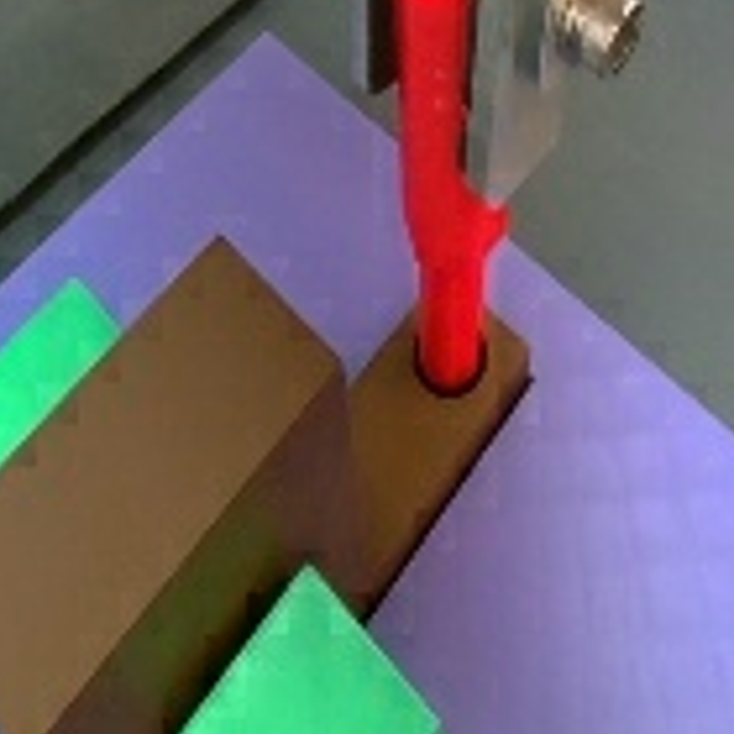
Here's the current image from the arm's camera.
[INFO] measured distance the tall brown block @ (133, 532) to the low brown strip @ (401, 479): 88 millimeters.
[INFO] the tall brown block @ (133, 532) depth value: 119 millimeters.
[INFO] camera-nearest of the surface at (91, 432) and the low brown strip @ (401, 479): The surface at (91, 432).
